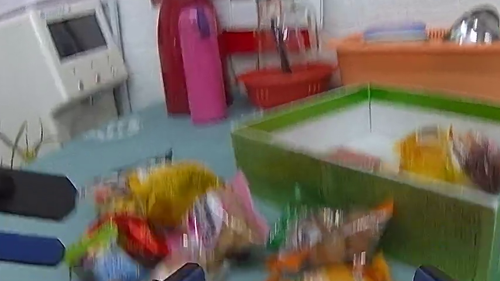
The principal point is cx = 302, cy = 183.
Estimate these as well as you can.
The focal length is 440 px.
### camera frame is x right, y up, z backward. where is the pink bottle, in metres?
(-0.178, 0.151, -0.685)

